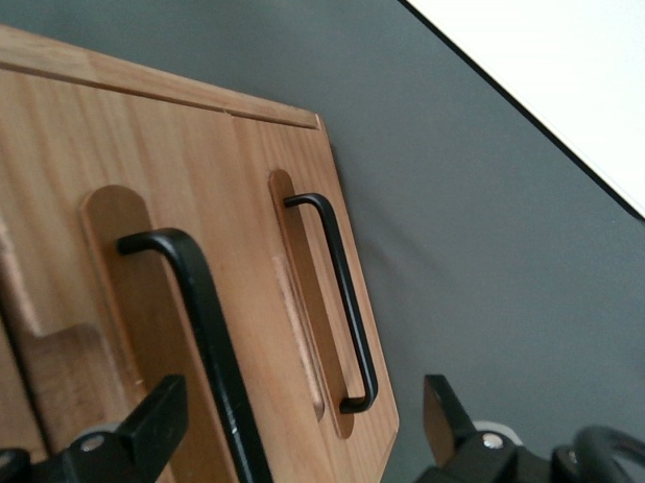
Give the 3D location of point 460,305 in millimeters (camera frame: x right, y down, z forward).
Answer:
(136, 63, 392)

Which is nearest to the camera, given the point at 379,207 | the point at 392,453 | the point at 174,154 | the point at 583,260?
the point at 174,154

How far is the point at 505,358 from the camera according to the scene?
385 mm

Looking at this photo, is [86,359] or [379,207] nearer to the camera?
[86,359]

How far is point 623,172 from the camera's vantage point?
31.6 cm

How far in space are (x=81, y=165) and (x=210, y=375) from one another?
0.311 feet

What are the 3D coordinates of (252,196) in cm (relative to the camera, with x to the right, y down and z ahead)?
(-4.6, -2.9, 26.3)

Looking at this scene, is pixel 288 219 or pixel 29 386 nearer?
pixel 29 386

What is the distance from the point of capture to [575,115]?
322 millimetres

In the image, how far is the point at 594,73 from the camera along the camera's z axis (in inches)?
12.26

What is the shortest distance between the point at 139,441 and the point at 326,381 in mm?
203

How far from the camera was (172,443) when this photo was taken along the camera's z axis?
0.130m

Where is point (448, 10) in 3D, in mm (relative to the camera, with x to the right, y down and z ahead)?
(108, -198, 342)

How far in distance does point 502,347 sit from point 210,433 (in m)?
0.305

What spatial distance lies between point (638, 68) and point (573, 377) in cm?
26.4

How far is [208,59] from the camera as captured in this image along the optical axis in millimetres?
447

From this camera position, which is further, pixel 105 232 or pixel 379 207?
pixel 379 207

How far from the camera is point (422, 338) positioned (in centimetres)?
41.5

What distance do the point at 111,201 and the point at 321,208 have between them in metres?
0.157

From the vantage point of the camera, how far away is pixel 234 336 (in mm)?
216

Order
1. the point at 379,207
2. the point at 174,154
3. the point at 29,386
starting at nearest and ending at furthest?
the point at 29,386
the point at 174,154
the point at 379,207

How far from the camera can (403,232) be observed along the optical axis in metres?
0.400

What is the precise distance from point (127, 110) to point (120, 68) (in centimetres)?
2.1
